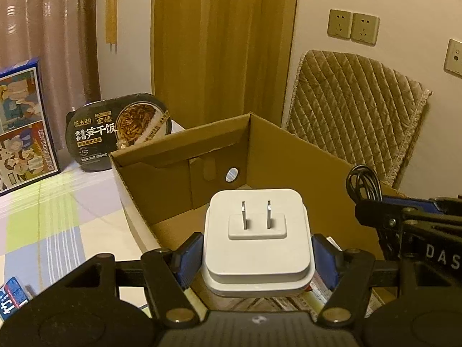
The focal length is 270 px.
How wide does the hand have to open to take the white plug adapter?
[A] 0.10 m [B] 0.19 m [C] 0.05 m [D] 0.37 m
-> C
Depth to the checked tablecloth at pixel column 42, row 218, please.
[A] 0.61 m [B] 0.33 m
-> B
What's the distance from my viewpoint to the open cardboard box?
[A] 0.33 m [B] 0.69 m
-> A
